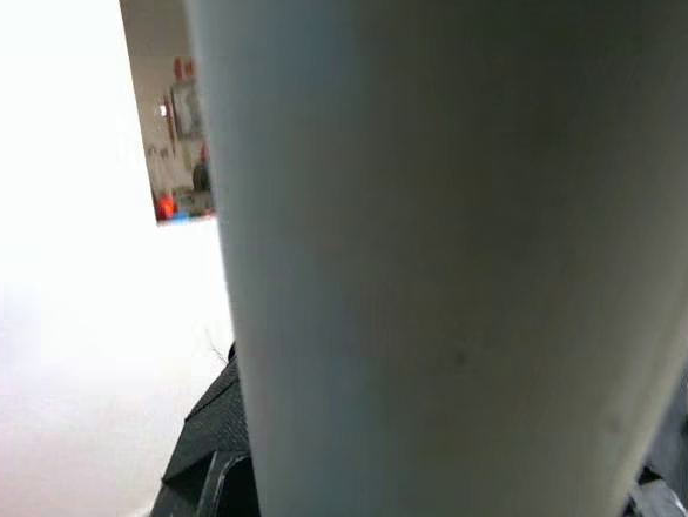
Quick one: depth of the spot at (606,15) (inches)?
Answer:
1.7
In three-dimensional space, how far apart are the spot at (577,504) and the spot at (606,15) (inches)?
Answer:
2.2
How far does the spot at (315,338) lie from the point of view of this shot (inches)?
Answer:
2.1
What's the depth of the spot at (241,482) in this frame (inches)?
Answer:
2.6
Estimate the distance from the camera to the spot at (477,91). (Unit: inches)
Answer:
1.7
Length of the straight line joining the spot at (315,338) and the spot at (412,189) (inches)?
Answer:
0.8
